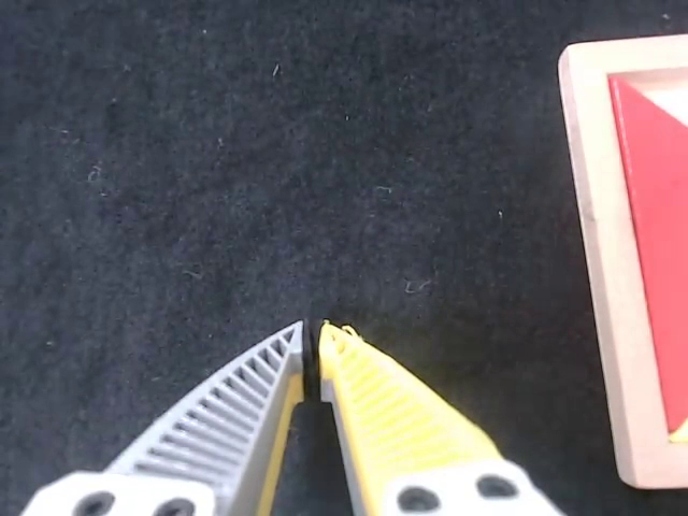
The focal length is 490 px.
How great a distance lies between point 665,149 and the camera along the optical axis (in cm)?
13.7

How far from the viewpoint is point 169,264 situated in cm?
15.0

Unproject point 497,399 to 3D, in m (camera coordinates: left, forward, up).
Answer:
(-0.045, 0.136, -0.041)

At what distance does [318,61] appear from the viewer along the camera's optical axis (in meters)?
0.157

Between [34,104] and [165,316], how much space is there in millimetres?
86

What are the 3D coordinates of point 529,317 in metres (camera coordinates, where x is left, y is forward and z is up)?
(-0.055, 0.138, -0.018)

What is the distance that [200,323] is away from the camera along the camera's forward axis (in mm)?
146

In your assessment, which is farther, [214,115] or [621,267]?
[214,115]

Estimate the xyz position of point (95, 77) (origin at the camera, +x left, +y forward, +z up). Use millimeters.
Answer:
(79, 163, 58)

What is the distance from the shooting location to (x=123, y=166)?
0.157 meters

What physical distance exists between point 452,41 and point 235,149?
76 mm

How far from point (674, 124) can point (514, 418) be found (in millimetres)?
95

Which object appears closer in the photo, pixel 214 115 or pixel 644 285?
pixel 644 285

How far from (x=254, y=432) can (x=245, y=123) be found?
0.327 ft

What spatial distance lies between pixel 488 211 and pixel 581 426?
0.064m

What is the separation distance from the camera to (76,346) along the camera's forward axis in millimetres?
147

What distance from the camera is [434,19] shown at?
156 mm

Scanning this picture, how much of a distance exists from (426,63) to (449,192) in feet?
0.139

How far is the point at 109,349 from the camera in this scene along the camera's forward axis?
5.77 inches

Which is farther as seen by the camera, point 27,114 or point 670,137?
point 27,114

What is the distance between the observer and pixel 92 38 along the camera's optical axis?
0.545 ft
